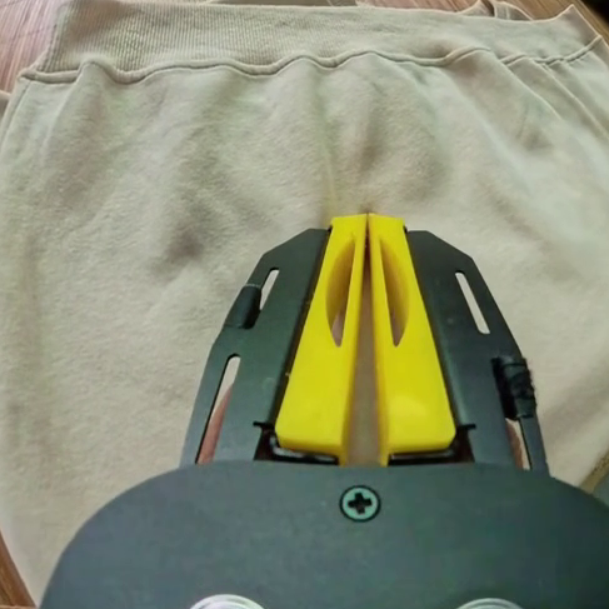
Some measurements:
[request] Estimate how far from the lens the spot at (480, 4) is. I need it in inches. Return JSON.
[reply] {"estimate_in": 10}
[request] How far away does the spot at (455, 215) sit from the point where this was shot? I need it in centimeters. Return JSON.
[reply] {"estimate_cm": 16}
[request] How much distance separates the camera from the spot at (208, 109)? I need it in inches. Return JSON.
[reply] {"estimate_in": 6}
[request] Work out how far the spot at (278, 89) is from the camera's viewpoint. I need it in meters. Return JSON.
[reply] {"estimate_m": 0.16}
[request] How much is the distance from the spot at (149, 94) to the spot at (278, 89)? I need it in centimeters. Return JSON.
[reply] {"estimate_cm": 7}
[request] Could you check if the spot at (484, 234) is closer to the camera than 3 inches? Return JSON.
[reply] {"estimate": false}
